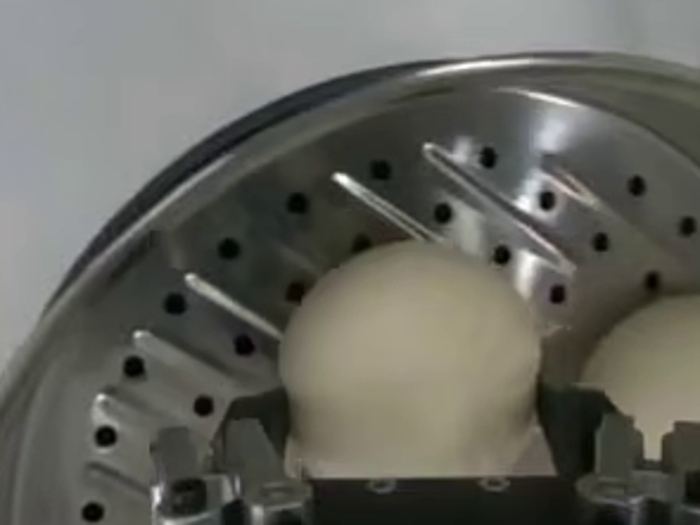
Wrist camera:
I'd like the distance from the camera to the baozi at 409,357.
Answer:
Roughly 216 mm
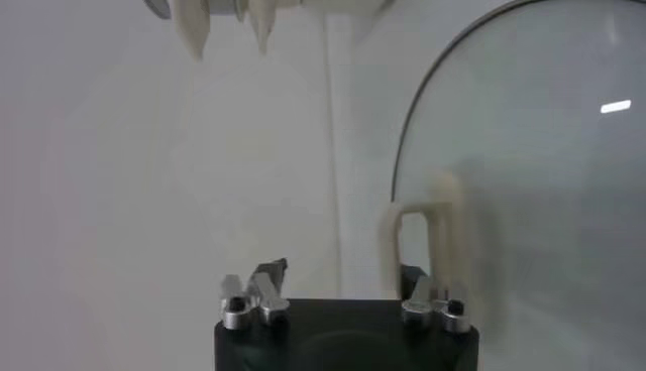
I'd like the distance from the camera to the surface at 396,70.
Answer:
Roughly 318 mm
